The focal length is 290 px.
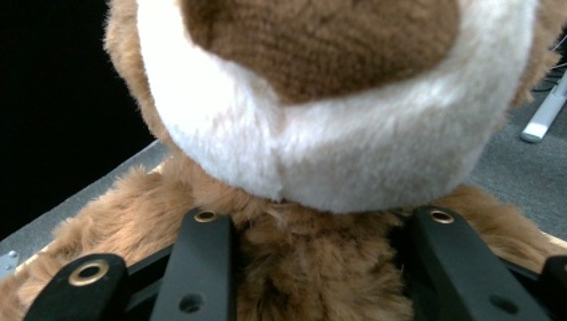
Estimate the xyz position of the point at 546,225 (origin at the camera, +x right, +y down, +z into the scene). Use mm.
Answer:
(877, 213, 957)

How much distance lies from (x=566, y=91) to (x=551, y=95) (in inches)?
2.85

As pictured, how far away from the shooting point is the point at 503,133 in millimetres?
1291

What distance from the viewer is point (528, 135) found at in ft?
4.017

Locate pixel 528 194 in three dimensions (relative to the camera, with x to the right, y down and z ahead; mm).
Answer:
(902, 122, 1053)

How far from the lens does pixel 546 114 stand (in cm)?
128.5

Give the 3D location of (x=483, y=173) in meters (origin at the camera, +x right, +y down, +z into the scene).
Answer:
(0.810, 0.048, 1.159)

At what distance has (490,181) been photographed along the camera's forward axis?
1125 mm

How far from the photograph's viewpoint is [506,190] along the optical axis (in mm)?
1083

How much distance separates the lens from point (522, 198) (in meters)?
1.046

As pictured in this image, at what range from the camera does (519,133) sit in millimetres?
1273

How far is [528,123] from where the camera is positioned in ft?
4.160

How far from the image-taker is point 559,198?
1.018m
